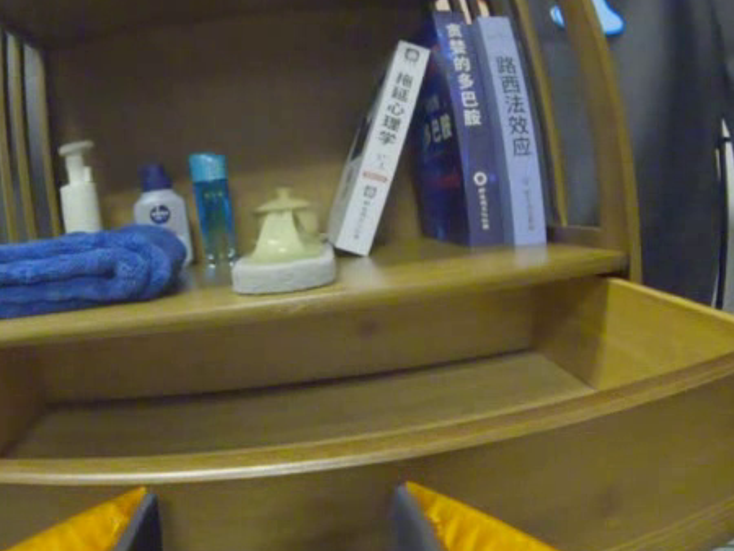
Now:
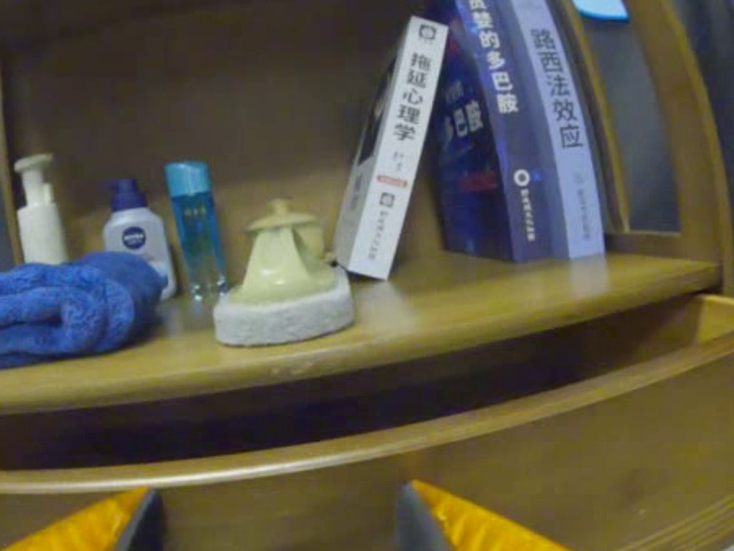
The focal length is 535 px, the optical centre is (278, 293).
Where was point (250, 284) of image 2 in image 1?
[260, 250]
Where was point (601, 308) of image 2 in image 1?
[526, 280]
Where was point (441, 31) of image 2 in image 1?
[423, 54]
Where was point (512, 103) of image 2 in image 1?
[476, 117]
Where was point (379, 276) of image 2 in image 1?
[360, 252]
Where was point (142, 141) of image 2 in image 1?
[168, 132]
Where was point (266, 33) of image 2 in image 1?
[279, 43]
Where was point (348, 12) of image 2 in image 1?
[351, 26]
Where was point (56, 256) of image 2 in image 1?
[94, 227]
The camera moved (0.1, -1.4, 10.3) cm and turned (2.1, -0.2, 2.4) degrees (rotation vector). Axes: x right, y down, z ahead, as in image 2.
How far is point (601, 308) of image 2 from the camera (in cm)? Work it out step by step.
Match in image 1: (526, 280)
Lens distortion: too large to triangulate
Estimated depth ≈ 23.0 cm
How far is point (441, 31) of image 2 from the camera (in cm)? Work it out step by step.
Match in image 1: (423, 54)
Lens distortion: too large to triangulate
Estimated depth ≈ 37.6 cm
